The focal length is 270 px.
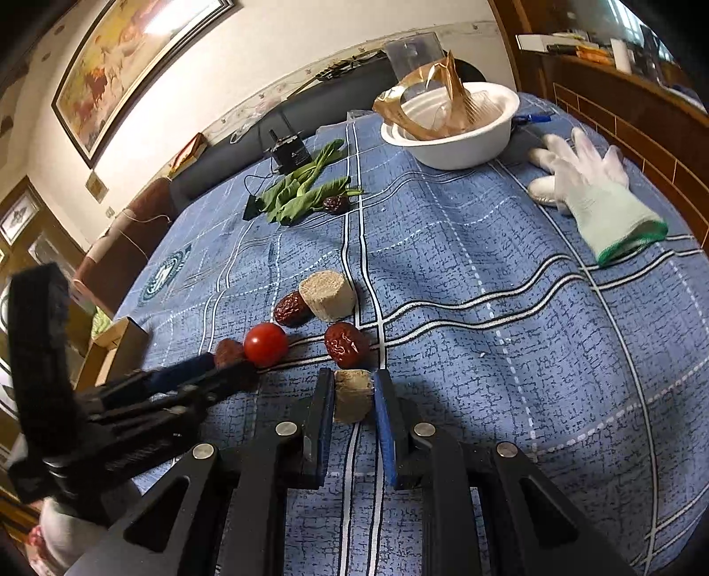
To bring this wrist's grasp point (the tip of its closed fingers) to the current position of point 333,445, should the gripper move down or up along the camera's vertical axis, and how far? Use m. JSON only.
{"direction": "down", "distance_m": 0.033}

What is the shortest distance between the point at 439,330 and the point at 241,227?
321mm

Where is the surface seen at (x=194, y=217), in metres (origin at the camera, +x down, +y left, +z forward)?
(-0.208, 0.366, 0.542)

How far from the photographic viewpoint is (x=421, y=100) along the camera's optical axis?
0.20 metres

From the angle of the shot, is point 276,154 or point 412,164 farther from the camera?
point 276,154

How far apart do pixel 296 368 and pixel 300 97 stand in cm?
132.6

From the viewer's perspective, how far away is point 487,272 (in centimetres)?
14.5

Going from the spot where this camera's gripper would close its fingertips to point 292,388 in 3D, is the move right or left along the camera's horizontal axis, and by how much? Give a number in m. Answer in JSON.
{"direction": "left", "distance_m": 0.036}

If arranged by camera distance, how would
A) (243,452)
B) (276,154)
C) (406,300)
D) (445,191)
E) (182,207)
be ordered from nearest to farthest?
1. (243,452)
2. (406,300)
3. (445,191)
4. (276,154)
5. (182,207)

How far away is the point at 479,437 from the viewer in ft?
0.32

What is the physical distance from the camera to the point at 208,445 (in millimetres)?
65

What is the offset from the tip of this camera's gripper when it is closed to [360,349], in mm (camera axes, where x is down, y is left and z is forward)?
(-14, -4, 10)

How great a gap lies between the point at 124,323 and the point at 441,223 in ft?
1.32

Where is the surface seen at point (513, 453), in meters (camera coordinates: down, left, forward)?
(0.043, -0.048, 0.060)

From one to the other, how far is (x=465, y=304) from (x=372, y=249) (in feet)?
0.29

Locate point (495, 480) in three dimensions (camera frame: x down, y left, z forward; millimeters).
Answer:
(47, -39, 55)

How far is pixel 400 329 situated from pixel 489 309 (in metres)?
0.05

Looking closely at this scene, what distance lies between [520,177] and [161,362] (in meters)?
0.40

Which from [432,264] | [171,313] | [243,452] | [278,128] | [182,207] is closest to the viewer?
[243,452]

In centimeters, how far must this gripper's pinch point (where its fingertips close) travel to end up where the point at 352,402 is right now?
1.6

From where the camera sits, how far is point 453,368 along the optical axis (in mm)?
120

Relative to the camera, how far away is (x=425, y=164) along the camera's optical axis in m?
0.23

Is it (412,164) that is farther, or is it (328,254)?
(412,164)

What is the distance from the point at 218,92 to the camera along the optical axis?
42.11 inches

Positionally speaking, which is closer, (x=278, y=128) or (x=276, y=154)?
(x=276, y=154)

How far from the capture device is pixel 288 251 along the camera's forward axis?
0.24m

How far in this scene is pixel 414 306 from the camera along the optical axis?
0.473ft
